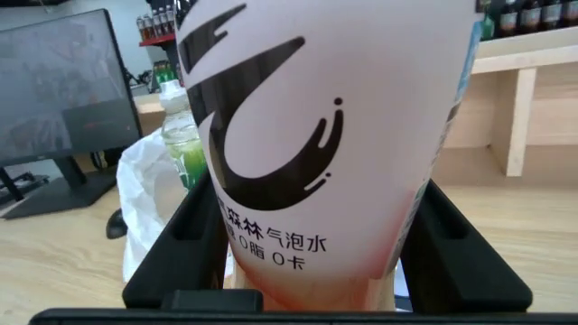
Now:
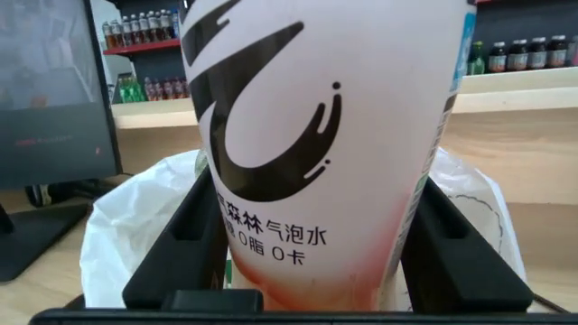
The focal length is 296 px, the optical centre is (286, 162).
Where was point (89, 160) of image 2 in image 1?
[124, 134]
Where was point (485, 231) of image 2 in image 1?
hidden
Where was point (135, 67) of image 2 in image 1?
[168, 55]
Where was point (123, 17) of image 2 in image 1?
[153, 11]
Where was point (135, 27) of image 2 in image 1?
[163, 19]
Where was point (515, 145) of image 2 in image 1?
hidden
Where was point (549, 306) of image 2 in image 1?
hidden
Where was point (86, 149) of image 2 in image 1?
[121, 127]
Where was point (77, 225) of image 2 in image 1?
hidden
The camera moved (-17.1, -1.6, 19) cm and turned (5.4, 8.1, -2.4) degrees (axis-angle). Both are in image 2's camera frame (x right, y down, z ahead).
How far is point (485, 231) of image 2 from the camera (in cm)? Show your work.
In image 1: hidden, so can't triangulate
Depth by eye ≈ 19.5 cm
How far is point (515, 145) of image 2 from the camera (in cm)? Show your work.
In image 1: hidden, so can't triangulate
Depth by eye ≈ 37.6 cm
